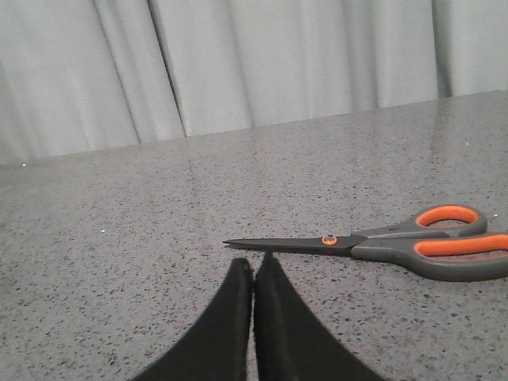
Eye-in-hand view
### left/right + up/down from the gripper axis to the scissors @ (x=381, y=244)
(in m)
0.086 meters right and 0.062 meters down

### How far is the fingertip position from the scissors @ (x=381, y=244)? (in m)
0.166 meters

